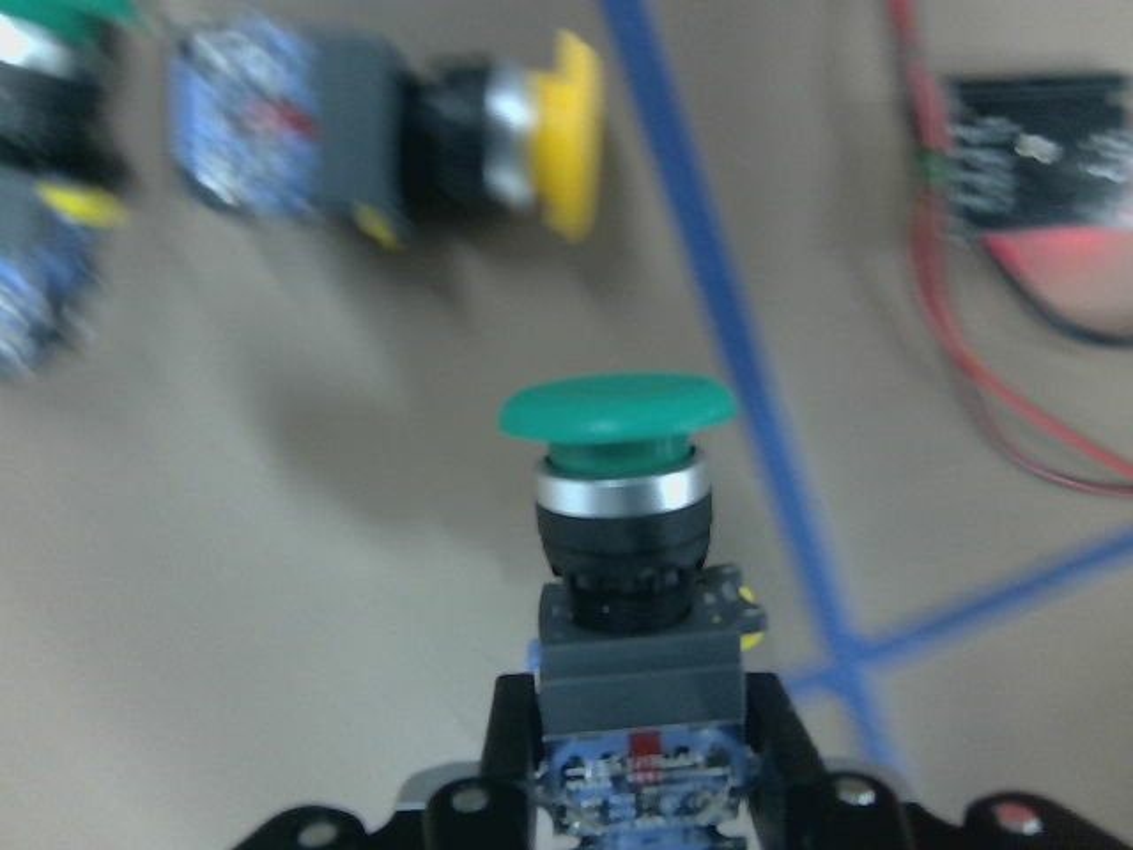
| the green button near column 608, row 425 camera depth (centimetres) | 12.8 |
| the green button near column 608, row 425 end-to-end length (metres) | 0.034 |
